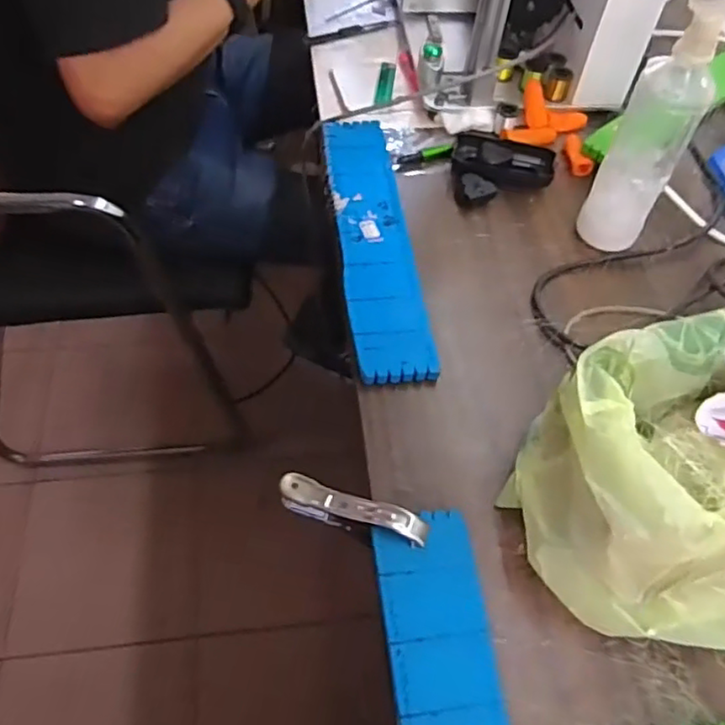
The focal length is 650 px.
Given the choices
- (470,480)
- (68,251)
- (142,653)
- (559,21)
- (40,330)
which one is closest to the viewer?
(470,480)

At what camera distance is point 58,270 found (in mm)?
972

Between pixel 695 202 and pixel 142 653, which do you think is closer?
pixel 695 202

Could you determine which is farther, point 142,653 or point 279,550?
point 279,550

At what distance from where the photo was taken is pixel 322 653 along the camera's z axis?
3.694ft

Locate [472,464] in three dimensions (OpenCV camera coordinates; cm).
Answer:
(8.7, 8.1, 51.3)

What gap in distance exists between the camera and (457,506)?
49.1 centimetres

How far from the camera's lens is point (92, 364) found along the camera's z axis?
1.269m

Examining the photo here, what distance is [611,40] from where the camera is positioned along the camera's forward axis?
0.713m

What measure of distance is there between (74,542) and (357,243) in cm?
81.8

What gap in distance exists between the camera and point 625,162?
0.594 metres

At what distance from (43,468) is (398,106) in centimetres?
93.2

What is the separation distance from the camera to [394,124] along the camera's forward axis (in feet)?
2.492

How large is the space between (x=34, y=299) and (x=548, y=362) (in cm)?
77.3

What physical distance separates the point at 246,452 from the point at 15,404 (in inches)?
17.83

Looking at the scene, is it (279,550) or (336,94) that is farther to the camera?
(279,550)

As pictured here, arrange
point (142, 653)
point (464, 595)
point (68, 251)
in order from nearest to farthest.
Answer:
1. point (464, 595)
2. point (68, 251)
3. point (142, 653)

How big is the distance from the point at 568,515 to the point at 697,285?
0.332m

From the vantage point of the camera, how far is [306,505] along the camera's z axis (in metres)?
0.490

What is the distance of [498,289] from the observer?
626 millimetres

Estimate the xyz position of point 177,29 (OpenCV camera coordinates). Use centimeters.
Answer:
(-19.3, -34.8, 68.0)

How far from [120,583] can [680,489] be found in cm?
99.3

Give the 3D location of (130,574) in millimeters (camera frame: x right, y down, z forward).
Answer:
(-400, 365, 1121)
